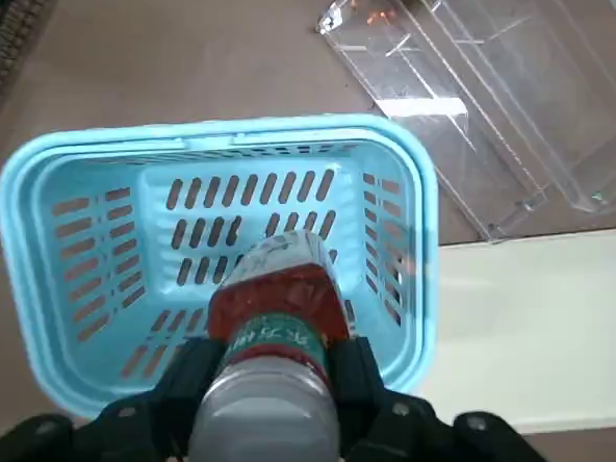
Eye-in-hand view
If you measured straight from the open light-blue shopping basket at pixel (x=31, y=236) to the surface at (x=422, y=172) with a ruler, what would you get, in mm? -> 296 millimeters
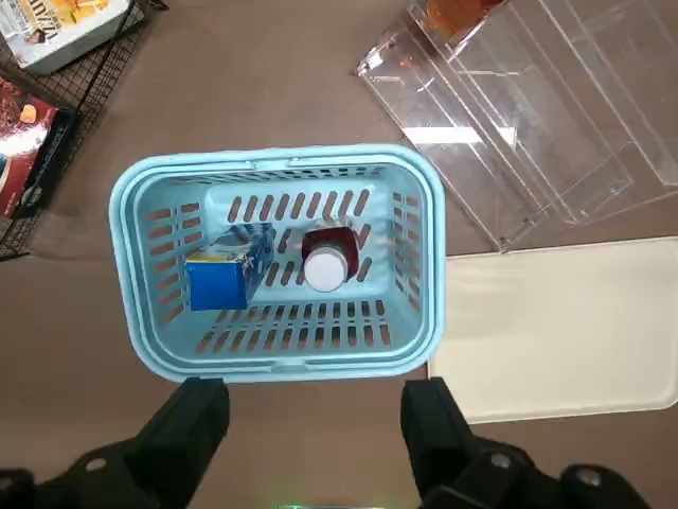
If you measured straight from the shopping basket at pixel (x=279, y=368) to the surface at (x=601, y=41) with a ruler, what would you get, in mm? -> 560 millimeters
